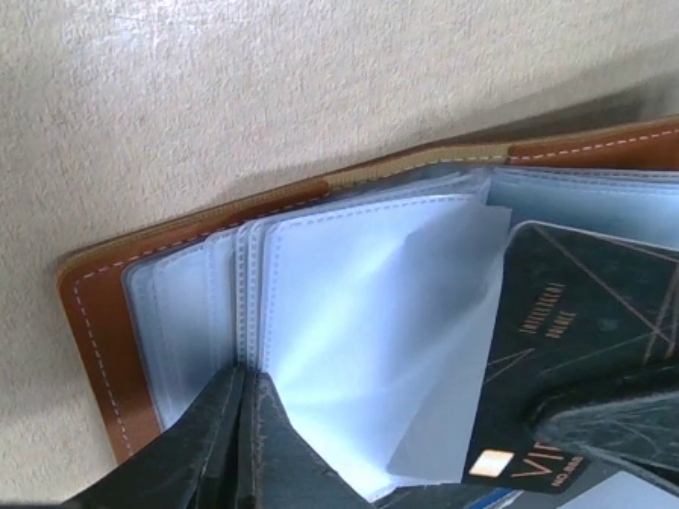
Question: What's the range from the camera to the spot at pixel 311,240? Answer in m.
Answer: 0.132 metres.

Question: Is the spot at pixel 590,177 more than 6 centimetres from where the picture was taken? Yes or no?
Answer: Yes.

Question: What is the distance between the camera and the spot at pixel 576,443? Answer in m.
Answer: 0.163 metres.

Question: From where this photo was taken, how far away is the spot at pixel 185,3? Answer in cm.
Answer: 10.1 centimetres.

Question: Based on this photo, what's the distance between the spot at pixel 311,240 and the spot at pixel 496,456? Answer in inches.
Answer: 3.4 inches.

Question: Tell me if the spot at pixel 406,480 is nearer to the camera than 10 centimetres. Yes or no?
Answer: No.

